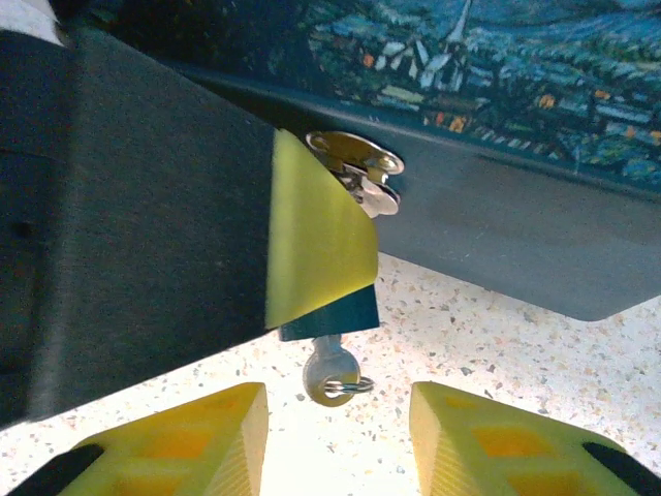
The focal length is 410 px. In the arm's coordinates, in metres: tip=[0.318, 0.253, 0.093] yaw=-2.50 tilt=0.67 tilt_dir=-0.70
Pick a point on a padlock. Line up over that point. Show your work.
Padlock: pixel (328, 314)
Going straight down, the gripper lands at: (372, 368)
Error right in the picture ≈ -0.001 m
Error up in the picture ≈ 0.020 m
Picture right, in the arm's axes = (cos(yaw), sin(yaw)) = (cos(-2.50), sin(-2.50)) = (-0.801, -0.598)
Picture up, in the arm's axes = (-sin(yaw), cos(yaw)) = (0.598, -0.801)
Move = error right · picture right + error up · picture up = -0.001 · (-0.801, -0.598) + 0.020 · (0.598, -0.801) = (0.013, -0.015) m
Goal = tip + move = (0.318, 0.253) + (0.013, -0.015) = (0.331, 0.238) m
Distance to move = √(0.013² + (-0.015)²) = 0.01985 m
Lined up already (within 0.02 m)? 0.01985 < 0.02, so yes
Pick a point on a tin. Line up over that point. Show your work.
Tin: pixel (496, 217)
Going straight down, the gripper lands at: (372, 368)
Error right in the picture ≈ 0.038 m
Error up in the picture ≈ 0.043 m
Picture right, in the arm's axes = (cos(yaw), sin(yaw)) = (cos(-2.50), sin(-2.50)) = (-0.801, -0.598)
Picture up, in the arm's axes = (-sin(yaw), cos(yaw)) = (0.598, -0.801)
Move = error right · picture right + error up · picture up = 0.038 · (-0.801, -0.598) + 0.043 · (0.598, -0.801) = (-0.005, -0.057) m
Goal = tip + move = (0.318, 0.253) + (-0.005, -0.057) = (0.313, 0.196) m
Distance to move = √((-0.005)² + (-0.057)²) = 0.057 m
Lined up already (within 0.02 m)? 0.057 ≥ 0.02, so no
